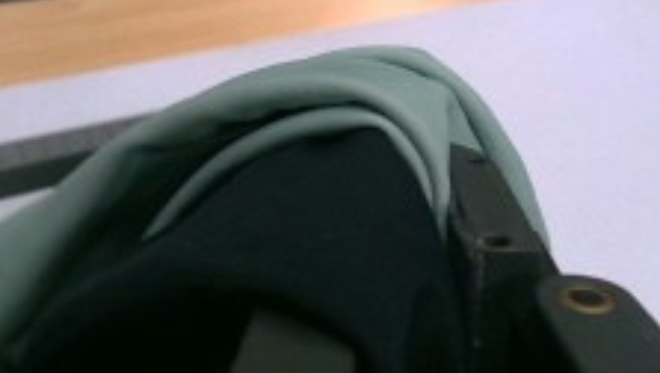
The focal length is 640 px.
> Compute the depth of the mint-green garment @ x=309, y=96 in camera coordinates. (in millimetres) Use a full sentence.
The range from the camera to the mint-green garment @ x=309, y=96 is 96 mm.
> Tell me the distance between the mint-green garment @ x=309, y=96 and the spot at pixel x=593, y=90. (in millimetres) Use a full sentence.
The distance of the mint-green garment @ x=309, y=96 from the spot at pixel x=593, y=90 is about 329 mm.
> For the spot at pixel x=593, y=90 and the spot at pixel x=495, y=264, how much farther from the camera is the first? (in millimetres) Use a full sentence.
Along the viewing axis, the spot at pixel x=593, y=90 lies beyond the spot at pixel x=495, y=264 by 299 mm.
> Find the depth of the spot at pixel x=187, y=149. (in millimetres) Use a full sentence.
The camera's distance to the spot at pixel x=187, y=149 comes out to 95 mm.
> Tell me which of the spot at pixel x=60, y=176 and the spot at pixel x=96, y=185 sits nearer to the lens. Use a full sentence.
For the spot at pixel x=60, y=176 versus the spot at pixel x=96, y=185, closer to the camera is the spot at pixel x=96, y=185.
